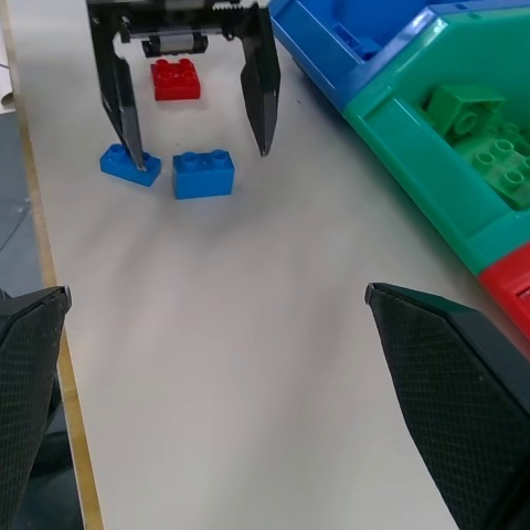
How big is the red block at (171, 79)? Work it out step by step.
True span ≈ 3.0 cm
Edges: (152, 79), (198, 79)
Apparent span = 198 - 152 = 46 px
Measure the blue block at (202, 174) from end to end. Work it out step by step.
True span ≈ 3.2 cm
Edges: (174, 175), (234, 173)
Apparent span = √((234 - 174)² + (175 - 173)²) = 60 px
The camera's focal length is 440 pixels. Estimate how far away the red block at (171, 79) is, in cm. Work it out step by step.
Distance from the camera = focal length × true span / apparent span = 440 × 3.0 / 46 = 28.7 cm
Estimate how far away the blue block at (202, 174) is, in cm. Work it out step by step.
Distance from the camera = focal length × true span / apparent span = 440 × 3.2 / 60 = 23.5 cm
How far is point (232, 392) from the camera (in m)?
0.18
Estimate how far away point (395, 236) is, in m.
0.23
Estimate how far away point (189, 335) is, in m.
0.20
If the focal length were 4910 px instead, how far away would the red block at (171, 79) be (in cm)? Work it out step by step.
Distance from the camera = focal length × true span / apparent span = 4910 × 3.0 / 46 = 320.2 cm
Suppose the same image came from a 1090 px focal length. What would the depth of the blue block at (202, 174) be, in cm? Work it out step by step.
Distance from the camera = focal length × true span / apparent span = 1090 × 3.2 / 60 = 58.1 cm
